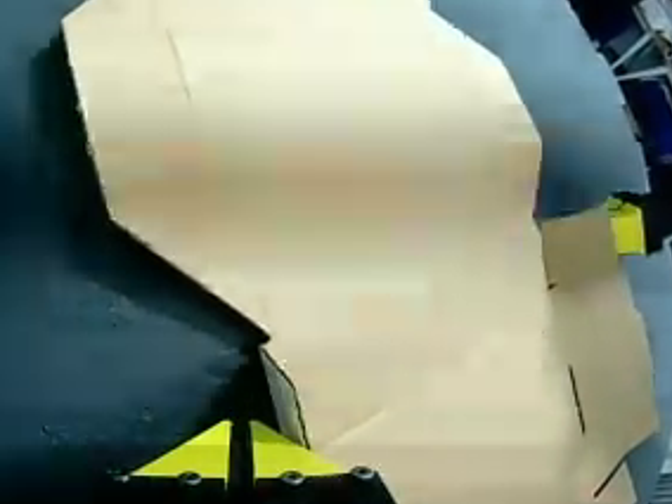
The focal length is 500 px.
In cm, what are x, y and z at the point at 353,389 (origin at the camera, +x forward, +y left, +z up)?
(15.6, -0.7, -4.4)

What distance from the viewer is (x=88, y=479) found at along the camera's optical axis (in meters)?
0.099

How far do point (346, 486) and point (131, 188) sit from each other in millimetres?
90

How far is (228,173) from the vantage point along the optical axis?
0.475 feet

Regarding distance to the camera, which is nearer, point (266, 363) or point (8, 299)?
point (8, 299)

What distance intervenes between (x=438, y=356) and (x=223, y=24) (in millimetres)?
146

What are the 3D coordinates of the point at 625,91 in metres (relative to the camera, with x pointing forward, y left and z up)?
(3.512, -2.471, 1.282)

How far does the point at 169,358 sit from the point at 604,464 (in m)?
0.295

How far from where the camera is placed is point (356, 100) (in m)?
0.196

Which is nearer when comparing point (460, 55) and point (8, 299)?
point (8, 299)

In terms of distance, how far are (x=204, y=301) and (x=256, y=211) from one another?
0.107ft

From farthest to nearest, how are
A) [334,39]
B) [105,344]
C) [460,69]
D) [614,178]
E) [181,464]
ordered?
[614,178]
[460,69]
[334,39]
[105,344]
[181,464]

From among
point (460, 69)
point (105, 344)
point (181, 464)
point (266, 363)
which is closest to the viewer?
point (181, 464)

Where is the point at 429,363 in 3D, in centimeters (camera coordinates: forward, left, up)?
(18.3, -3.6, -4.1)

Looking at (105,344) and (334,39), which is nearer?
(105,344)

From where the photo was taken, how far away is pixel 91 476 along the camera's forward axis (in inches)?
3.91

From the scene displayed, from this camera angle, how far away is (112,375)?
0.111 m

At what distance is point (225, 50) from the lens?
158mm

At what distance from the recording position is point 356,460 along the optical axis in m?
0.149

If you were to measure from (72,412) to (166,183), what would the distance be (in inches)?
2.59

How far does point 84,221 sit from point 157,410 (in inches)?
2.06

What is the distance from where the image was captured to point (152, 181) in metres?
0.126

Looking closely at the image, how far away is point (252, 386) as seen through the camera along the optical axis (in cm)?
13.5
